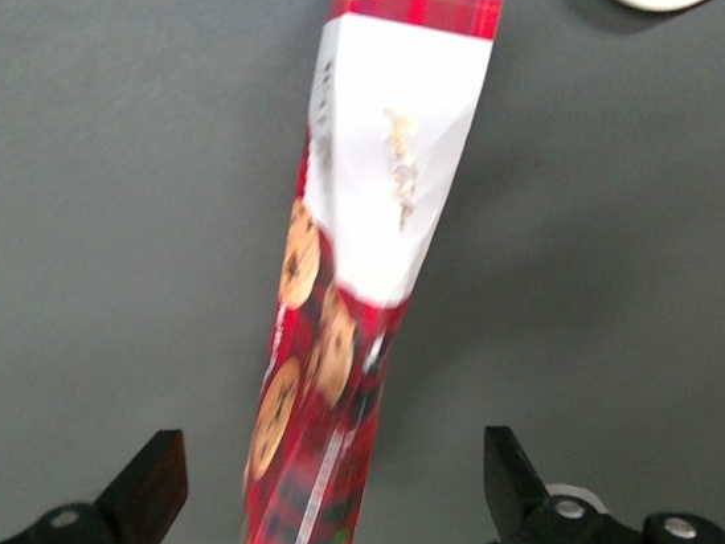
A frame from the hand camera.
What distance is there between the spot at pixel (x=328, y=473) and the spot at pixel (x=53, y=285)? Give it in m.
Roughly 0.157 m.

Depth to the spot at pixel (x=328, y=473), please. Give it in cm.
The spot at pixel (x=328, y=473) sits about 16.1 cm away.

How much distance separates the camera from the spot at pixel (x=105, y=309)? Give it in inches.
That's 9.3 in.

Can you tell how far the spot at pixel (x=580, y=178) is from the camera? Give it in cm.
Approximately 22.7 cm.

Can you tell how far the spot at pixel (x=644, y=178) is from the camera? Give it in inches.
Maybe 9.0 in.

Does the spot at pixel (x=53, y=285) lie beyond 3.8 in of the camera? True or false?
true

